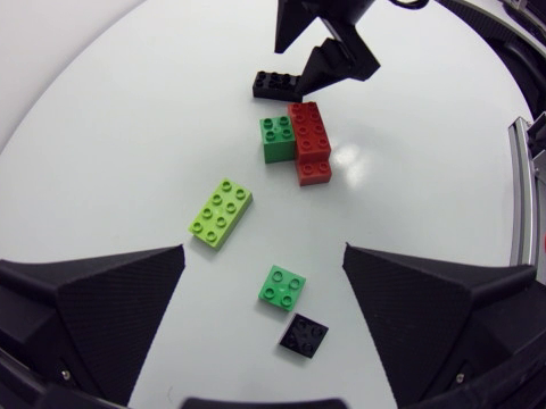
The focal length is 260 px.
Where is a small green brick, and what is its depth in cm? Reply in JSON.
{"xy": [282, 285], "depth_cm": 20.7}
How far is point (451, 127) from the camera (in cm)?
29.0
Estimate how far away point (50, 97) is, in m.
0.376
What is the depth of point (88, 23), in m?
0.416
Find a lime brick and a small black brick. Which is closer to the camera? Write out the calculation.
Lime brick: at (220, 213), depth ≈ 23.6 cm
Small black brick: at (303, 334), depth ≈ 18.8 cm
Comparison: 18.8 < 23.6
Closer to the camera: small black brick
